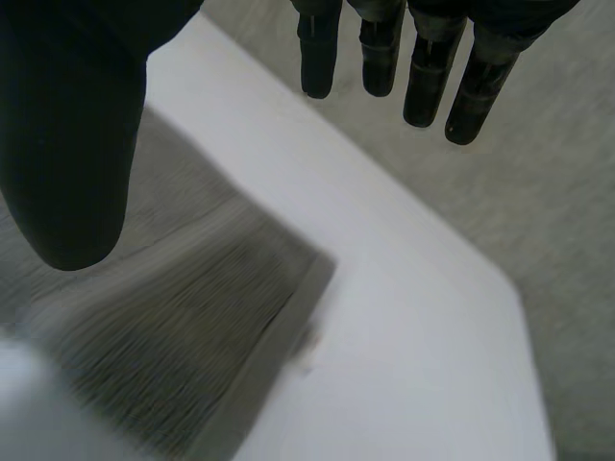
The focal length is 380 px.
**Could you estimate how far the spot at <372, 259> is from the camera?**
Close to 17.3 in.

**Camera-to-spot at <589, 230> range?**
Looks like 22.7 in.

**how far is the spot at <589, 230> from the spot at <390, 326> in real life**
I get 16.5 in.

